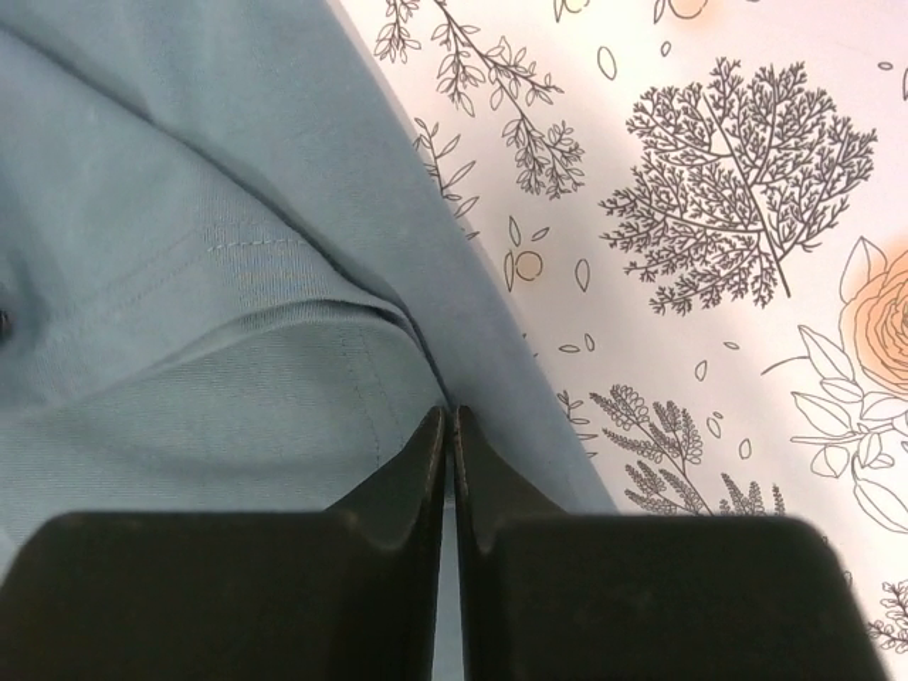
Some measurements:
**Question:** Fingertips: closer than 10 centimeters to the blue cloth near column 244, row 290?
**Answer:** yes

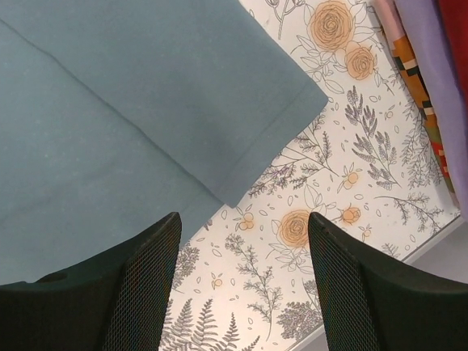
**Question:** Fingertips: closer than 8 centimeters to the blue cloth near column 137, row 97?
**Answer:** no

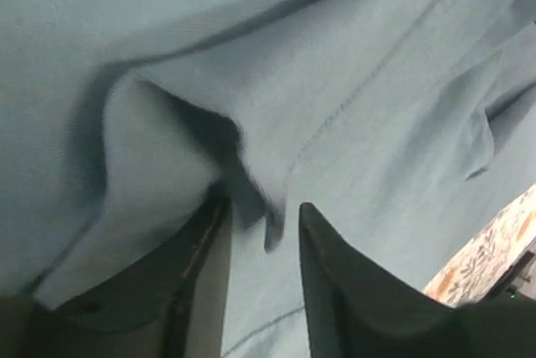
**Question:** Fingertips: closer than 15 centimeters to the cloth near column 112, row 21?
**Answer:** yes

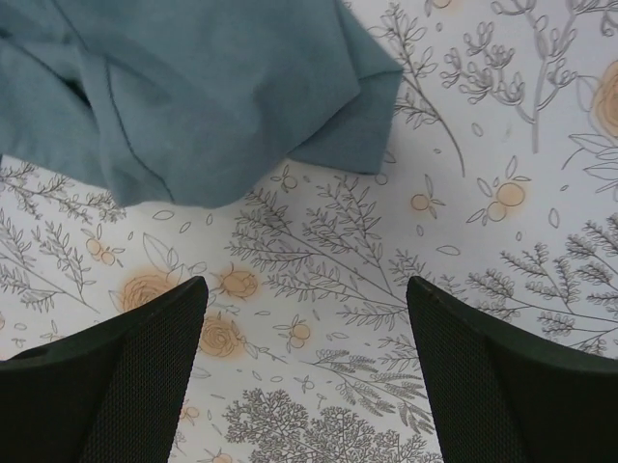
**Question:** Fingertips: closer than 20 centimeters to the blue cloth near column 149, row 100?
**Answer:** yes

